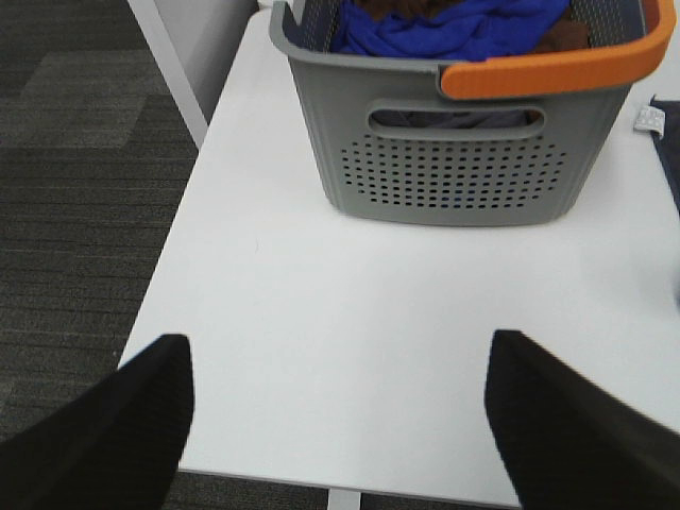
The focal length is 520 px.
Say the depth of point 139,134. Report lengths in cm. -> 165.0 centimeters.
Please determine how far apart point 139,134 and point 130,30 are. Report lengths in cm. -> 60.1 centimeters.
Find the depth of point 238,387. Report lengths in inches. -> 16.2 inches.
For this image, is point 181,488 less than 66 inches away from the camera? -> Yes.
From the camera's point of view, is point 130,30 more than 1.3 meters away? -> Yes.
